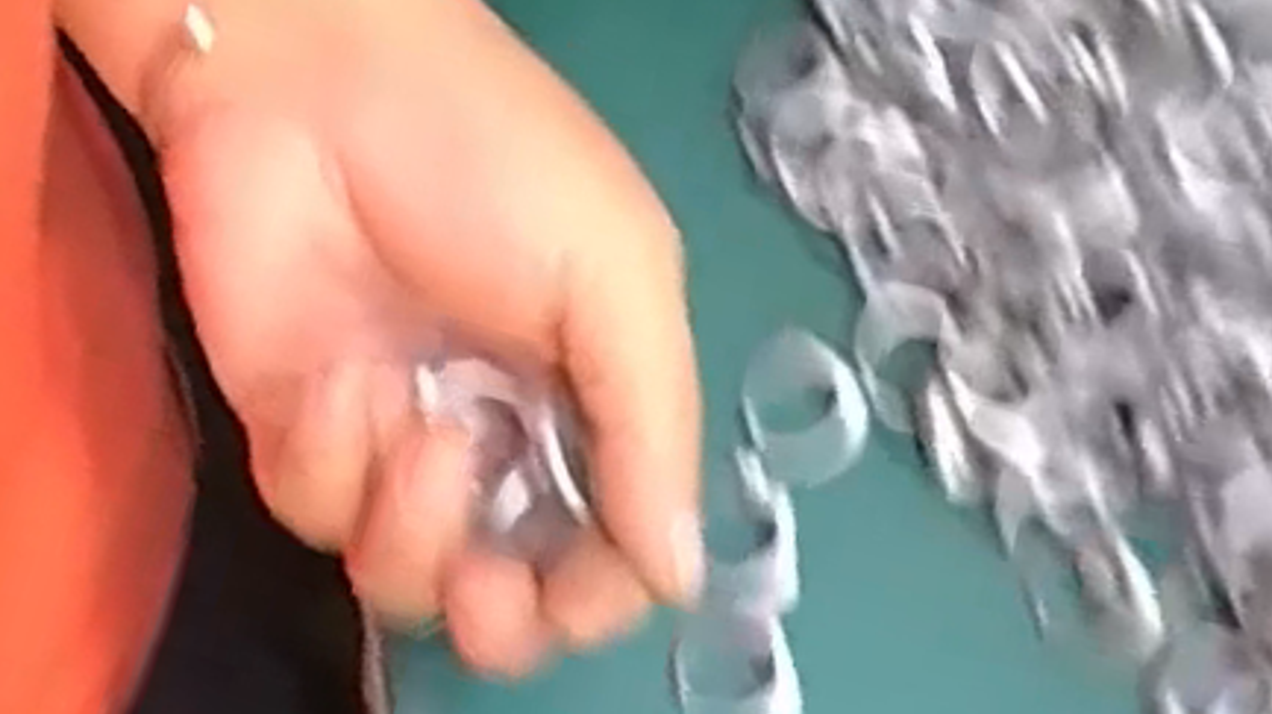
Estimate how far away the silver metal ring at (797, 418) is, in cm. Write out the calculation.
Endpoints: (804, 331), (804, 488)
Actual size ~ 3.1 cm
Size in pixels = 488 - 331 = 157 px
Focal length ~ 1860 px
Depth = focal length * actual size / size in pixels = 1860 * 3.1 / 157 = 36.7 cm
